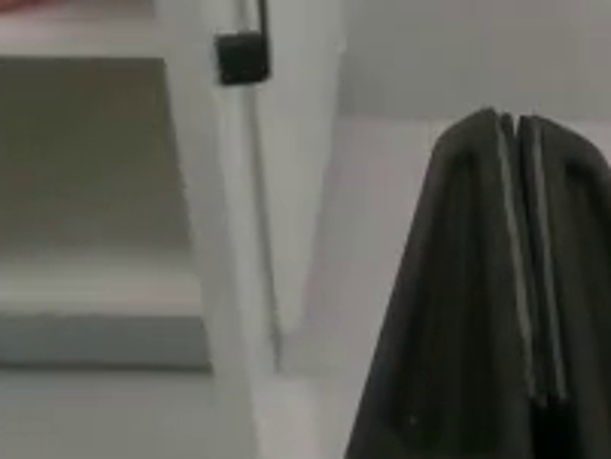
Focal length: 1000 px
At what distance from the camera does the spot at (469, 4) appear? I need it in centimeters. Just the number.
127.0

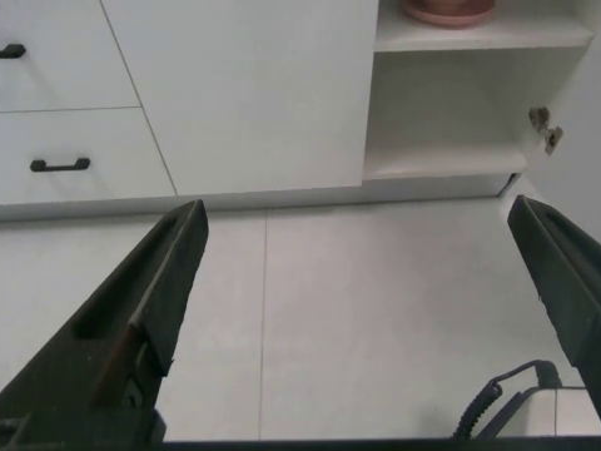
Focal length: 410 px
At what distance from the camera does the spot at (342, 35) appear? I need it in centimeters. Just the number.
59.8

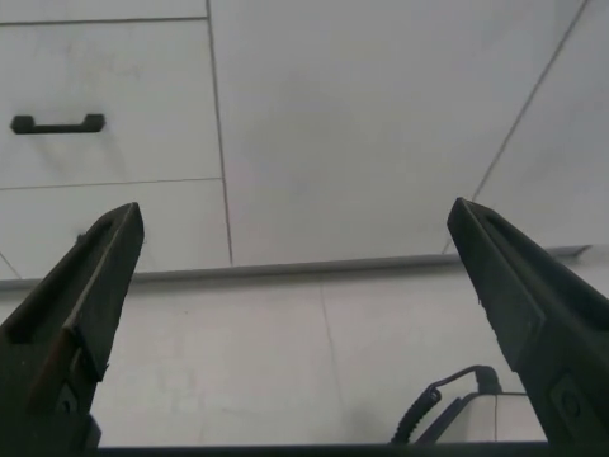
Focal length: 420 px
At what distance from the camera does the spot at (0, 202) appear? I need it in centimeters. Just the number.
51.4

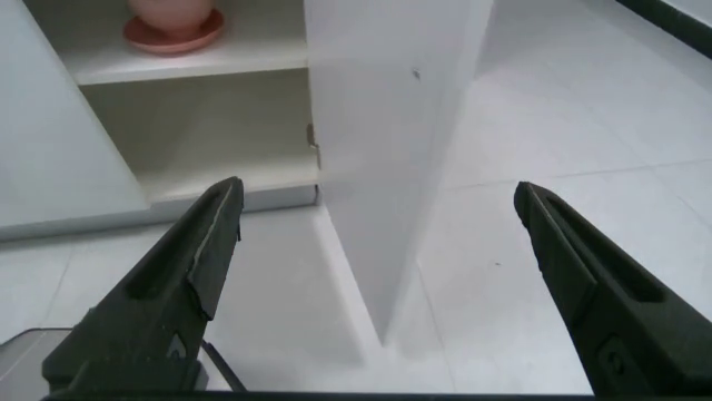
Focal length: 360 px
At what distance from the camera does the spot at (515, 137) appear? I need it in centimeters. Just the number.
103.8

